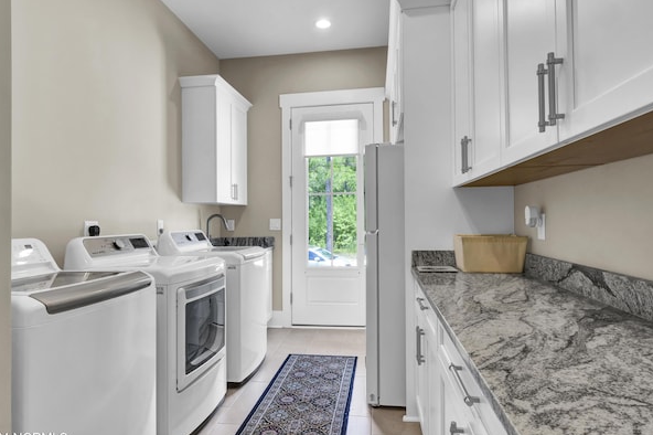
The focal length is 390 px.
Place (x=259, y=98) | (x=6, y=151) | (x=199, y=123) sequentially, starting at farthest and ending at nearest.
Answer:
(x=259, y=98)
(x=199, y=123)
(x=6, y=151)

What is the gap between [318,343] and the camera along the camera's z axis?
11.5ft

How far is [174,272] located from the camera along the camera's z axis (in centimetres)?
189

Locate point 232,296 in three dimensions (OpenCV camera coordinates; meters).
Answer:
(-0.64, 0.53, 2.59)

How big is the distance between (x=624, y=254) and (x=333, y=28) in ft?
10.2

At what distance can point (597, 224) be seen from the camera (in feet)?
4.31

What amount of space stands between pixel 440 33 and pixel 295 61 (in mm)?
2248

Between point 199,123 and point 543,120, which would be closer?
point 543,120

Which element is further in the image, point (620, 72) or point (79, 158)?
point (79, 158)

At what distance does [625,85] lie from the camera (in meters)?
0.68

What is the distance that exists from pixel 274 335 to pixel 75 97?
2643 mm

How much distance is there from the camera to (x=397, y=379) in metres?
2.27

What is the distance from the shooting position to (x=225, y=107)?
3484 millimetres

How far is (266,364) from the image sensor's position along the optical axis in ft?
9.86

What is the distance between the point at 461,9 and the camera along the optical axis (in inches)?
73.5

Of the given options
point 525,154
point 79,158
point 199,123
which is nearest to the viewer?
point 525,154

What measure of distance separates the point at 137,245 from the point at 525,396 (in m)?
2.37

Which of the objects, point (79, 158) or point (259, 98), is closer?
point (79, 158)

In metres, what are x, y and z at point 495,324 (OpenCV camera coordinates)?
(0.45, 0.28, 1.02)

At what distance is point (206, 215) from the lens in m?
3.79

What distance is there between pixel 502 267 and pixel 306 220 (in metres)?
2.38

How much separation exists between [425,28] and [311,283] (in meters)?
2.66

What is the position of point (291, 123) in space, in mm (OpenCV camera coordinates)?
(-368, -995, 4088)
